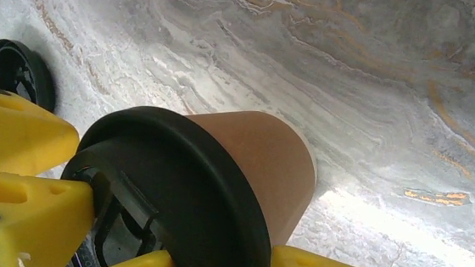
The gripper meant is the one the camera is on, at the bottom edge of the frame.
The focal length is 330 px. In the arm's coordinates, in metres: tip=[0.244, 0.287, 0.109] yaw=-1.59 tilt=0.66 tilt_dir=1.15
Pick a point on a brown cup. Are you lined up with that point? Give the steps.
Brown cup: pixel (269, 151)
Going straight down, the gripper lands at: (224, 263)
Gap right in the image ≈ -0.008 m (measured parallel to the ground, though from here the point appears right of the landing spot)
Gap up in the image ≈ 0.022 m
Image right, in the arm's axes = (cos(yaw), sin(yaw)) = (cos(-1.59), sin(-1.59)) = (-0.019, -1.000)
Image up, in the arm's axes = (-sin(yaw), cos(yaw)) = (1.000, -0.019)
Move = gap right * image right + gap up * image up = -0.008 * (-0.019, -1.000) + 0.022 * (1.000, -0.019) = (0.022, 0.008) m
Goal = tip + move = (0.244, 0.287) + (0.022, 0.008) = (0.266, 0.295) m
Length of the move = sqrt(0.022^2 + 0.008^2) = 0.023 m
Lined up (within 0.02 m)? 0.023 >= 0.02, so no
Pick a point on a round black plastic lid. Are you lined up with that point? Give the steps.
Round black plastic lid: pixel (17, 70)
Going straight down, the gripper lands at: (224, 263)
Gap right in the image ≈ -0.293 m
Gap up in the image ≈ 0.058 m
Image right, in the arm's axes = (cos(yaw), sin(yaw)) = (cos(-1.59), sin(-1.59)) = (-0.019, -1.000)
Image up, in the arm's axes = (-sin(yaw), cos(yaw)) = (1.000, -0.019)
Move = gap right * image right + gap up * image up = -0.293 * (-0.019, -1.000) + 0.058 * (1.000, -0.019) = (0.064, 0.292) m
Goal = tip + move = (0.244, 0.287) + (0.064, 0.292) = (0.308, 0.579) m
Length of the move = sqrt(0.064^2 + 0.292^2) = 0.299 m
Lined up (within 0.02 m)? 0.299 >= 0.02, so no
